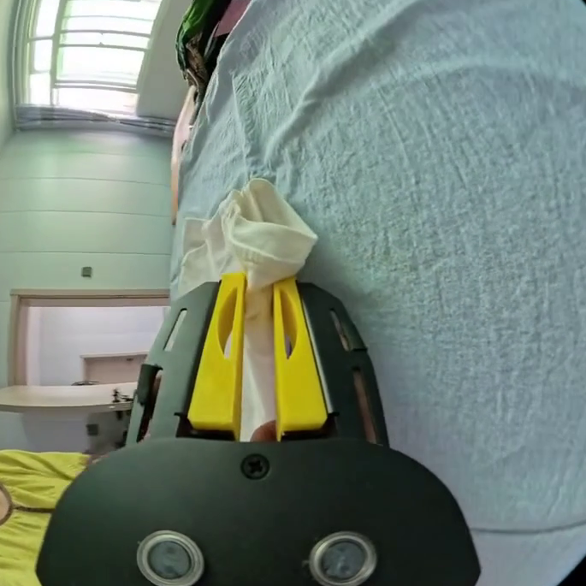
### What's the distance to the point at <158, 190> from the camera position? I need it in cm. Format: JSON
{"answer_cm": 232.3}

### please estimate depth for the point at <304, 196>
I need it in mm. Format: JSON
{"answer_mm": 163}

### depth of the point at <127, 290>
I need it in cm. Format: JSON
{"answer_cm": 181.9}

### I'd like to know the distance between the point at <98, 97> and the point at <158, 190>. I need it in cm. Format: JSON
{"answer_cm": 162.9}

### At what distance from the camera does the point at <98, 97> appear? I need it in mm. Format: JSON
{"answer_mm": 1677}

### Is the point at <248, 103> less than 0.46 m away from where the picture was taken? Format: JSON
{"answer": true}

